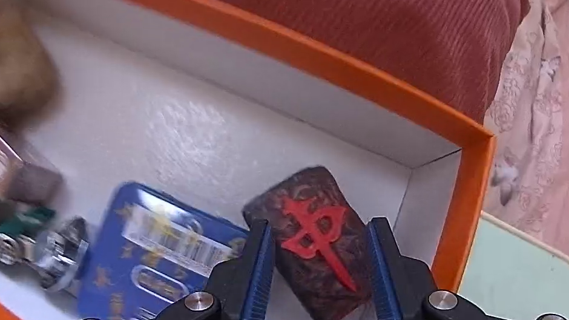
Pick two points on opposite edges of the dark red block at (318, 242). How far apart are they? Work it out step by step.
Physical size: about 5.7 cm
Edges: (278, 182), (361, 306)
Size in pixels = sqrt((361 - 278)^2 + (306 - 182)^2) = 149 px
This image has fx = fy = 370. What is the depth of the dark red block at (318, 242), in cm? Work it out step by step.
Depth = focal length * physical size / size in pixels = 370 * 5.7 / 149 = 14.2 cm
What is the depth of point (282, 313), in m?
0.15
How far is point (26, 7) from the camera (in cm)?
14.2
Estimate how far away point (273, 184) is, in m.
0.15
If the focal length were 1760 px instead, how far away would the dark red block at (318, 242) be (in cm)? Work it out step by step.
Depth = focal length * physical size / size in pixels = 1760 * 5.7 / 149 = 67.3 cm
